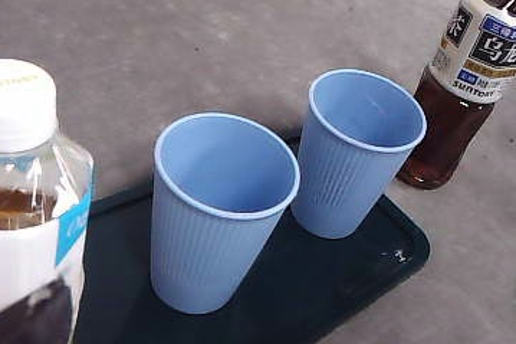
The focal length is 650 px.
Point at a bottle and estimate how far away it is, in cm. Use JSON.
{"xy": [495, 28], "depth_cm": 46.8}
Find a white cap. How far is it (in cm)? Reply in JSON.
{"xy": [6, 97], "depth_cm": 21.8}
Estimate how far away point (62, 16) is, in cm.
61.6
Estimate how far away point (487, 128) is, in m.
0.682
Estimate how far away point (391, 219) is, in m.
0.535
